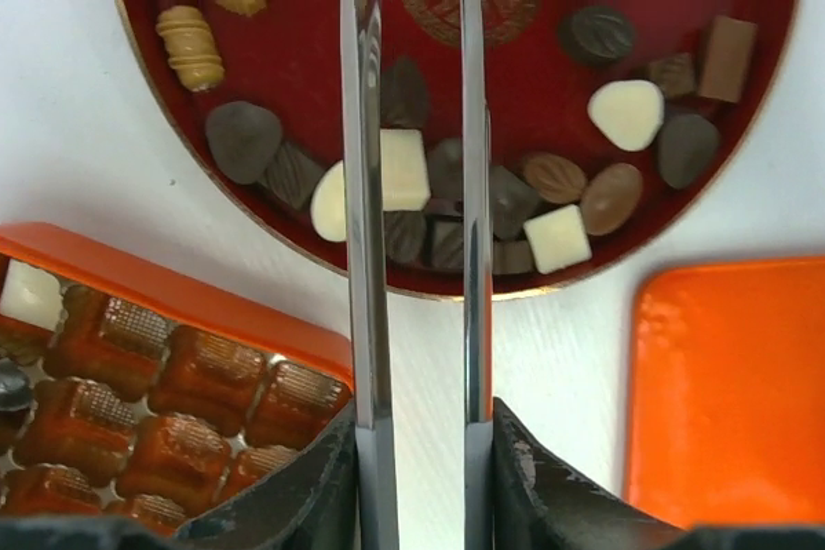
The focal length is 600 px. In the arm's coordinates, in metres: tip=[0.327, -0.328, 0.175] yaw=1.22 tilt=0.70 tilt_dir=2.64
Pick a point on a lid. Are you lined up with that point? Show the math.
Lid: at (780, 343)
Spot straight below the gripper: (389, 308)
Error right in the picture ≈ 0.223 m
Error up in the picture ≈ -0.026 m
Picture right, in the arm's axes = (cos(yaw), sin(yaw)) = (cos(1.22), sin(1.22)) = (0.344, 0.939)
Picture up, in the arm's axes = (-sin(yaw), cos(yaw)) = (-0.939, 0.344)
Move = error right * picture right + error up * picture up = 0.223 * (0.344, 0.939) + (-0.026) * (-0.939, 0.344) = (0.101, 0.200) m
Target = tip + move = (0.327, -0.328) + (0.101, 0.200) = (0.428, -0.128) m
Length of the move = sqrt(0.101^2 + 0.200^2) = 0.224 m
Lined up (within 0.02 m)? 0.224 >= 0.02, so no
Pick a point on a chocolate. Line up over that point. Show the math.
Chocolate: at (244, 131)
Spot straight below the gripper: (389, 308)
Error right in the picture ≈ -0.062 m
Error up in the picture ≈ 0.083 m
Picture right, in the arm's axes = (cos(yaw), sin(yaw)) = (cos(1.22), sin(1.22)) = (0.344, 0.939)
Picture up, in the arm's axes = (-sin(yaw), cos(yaw)) = (-0.939, 0.344)
Move = error right * picture right + error up * picture up = -0.062 * (0.344, 0.939) + 0.083 * (-0.939, 0.344) = (-0.099, -0.030) m
Target = tip + move = (0.327, -0.328) + (-0.099, -0.030) = (0.228, -0.358) m
Length of the move = sqrt((-0.099)^2 + (-0.030)^2) = 0.103 m
Lined up already (within 0.02 m)? 0.103 >= 0.02, so no
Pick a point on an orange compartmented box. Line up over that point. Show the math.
Orange compartmented box: at (95, 389)
Spot straight below the gripper: (389, 308)
Error right in the picture ≈ -0.139 m
Error up in the picture ≈ -0.032 m
Picture right, in the arm's axes = (cos(yaw), sin(yaw)) = (cos(1.22), sin(1.22)) = (0.344, 0.939)
Picture up, in the arm's axes = (-sin(yaw), cos(yaw)) = (-0.939, 0.344)
Move = error right * picture right + error up * picture up = -0.139 * (0.344, 0.939) + (-0.032) * (-0.939, 0.344) = (-0.018, -0.142) m
Target = tip + move = (0.327, -0.328) + (-0.018, -0.142) = (0.309, -0.470) m
Length of the move = sqrt((-0.018)^2 + (-0.142)^2) = 0.143 m
Lined up already (within 0.02 m)? 0.143 >= 0.02, so no
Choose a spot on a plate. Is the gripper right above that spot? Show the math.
Plate: at (277, 44)
Spot straight below the gripper: (389, 308)
Error right in the picture ≈ -0.048 m
Error up in the picture ≈ 0.122 m
Picture right, in the arm's axes = (cos(yaw), sin(yaw)) = (cos(1.22), sin(1.22)) = (0.344, 0.939)
Picture up, in the arm's axes = (-sin(yaw), cos(yaw)) = (-0.939, 0.344)
Move = error right * picture right + error up * picture up = -0.048 * (0.344, 0.939) + 0.122 * (-0.939, 0.344) = (-0.131, -0.003) m
Target = tip + move = (0.327, -0.328) + (-0.131, -0.003) = (0.196, -0.331) m
Length of the move = sqrt((-0.131)^2 + (-0.003)^2) = 0.131 m
Lined up (within 0.02 m)? 0.131 >= 0.02, so no
